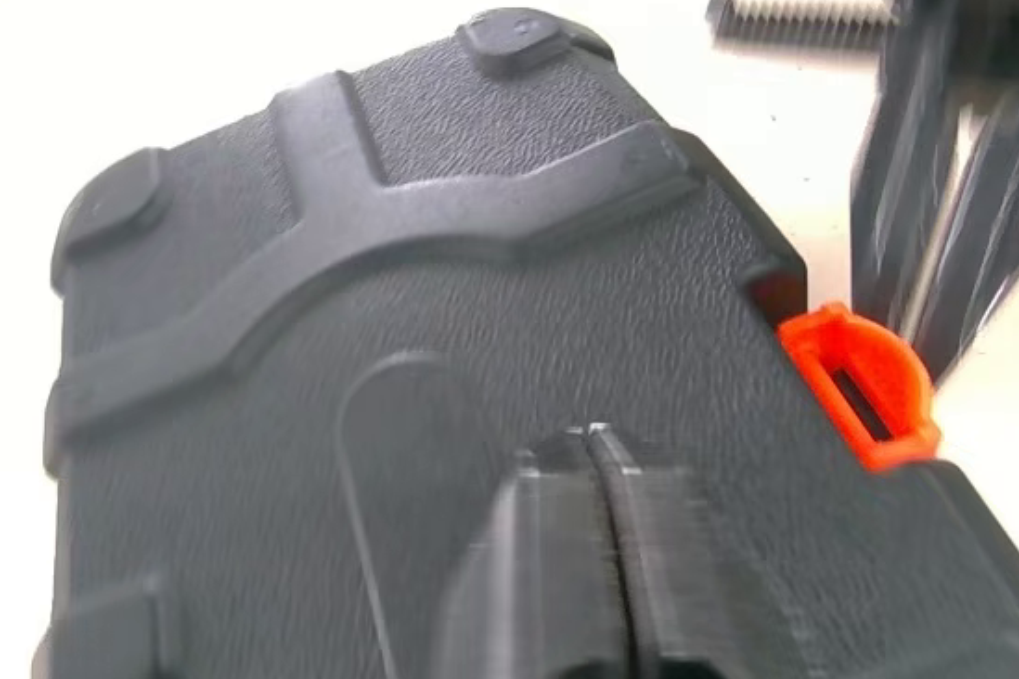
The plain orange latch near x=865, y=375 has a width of 1.6 cm.
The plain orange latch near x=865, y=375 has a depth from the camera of 11.9 cm.
